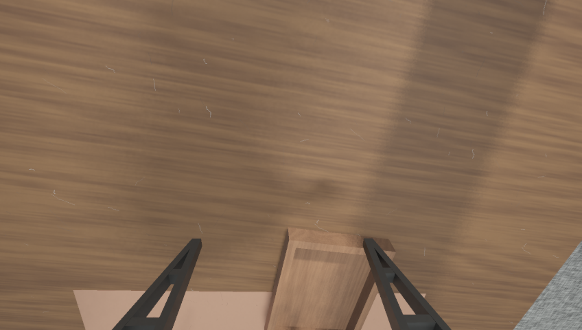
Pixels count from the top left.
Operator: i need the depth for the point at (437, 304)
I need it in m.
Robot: approximately 0.320 m
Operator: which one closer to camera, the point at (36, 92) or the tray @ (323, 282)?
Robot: the point at (36, 92)
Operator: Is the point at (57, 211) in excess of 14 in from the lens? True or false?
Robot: false
